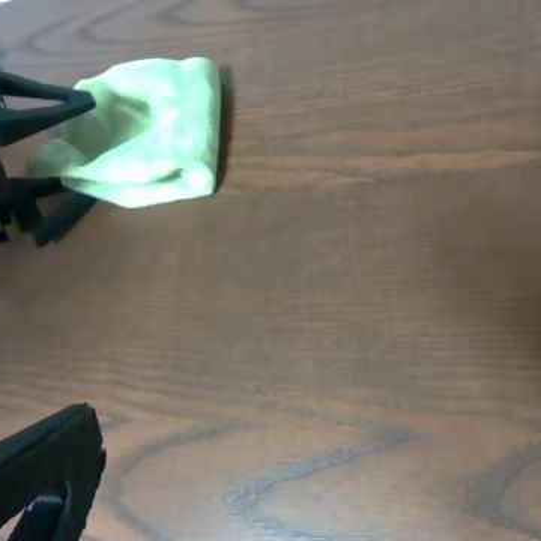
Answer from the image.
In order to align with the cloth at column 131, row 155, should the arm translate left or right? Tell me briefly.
My answer: left.
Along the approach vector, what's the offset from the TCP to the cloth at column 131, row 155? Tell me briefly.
Roughly 0.309 m ahead of the tips.
